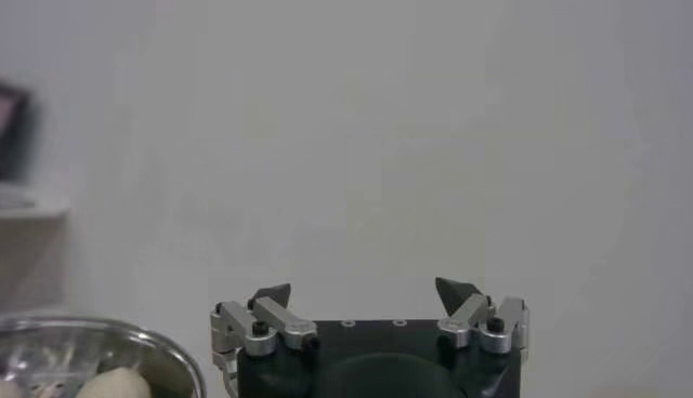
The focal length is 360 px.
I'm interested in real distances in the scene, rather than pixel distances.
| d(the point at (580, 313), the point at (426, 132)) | 294 millimeters. |
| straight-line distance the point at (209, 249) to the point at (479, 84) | 529 millimeters. |
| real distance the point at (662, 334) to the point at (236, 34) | 755 millimeters. |
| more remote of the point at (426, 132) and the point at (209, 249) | The point at (209, 249). |
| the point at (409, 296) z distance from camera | 500 millimeters. |
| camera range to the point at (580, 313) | 415 millimeters. |
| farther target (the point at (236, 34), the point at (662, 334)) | The point at (236, 34). |
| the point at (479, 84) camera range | 475 millimeters. |
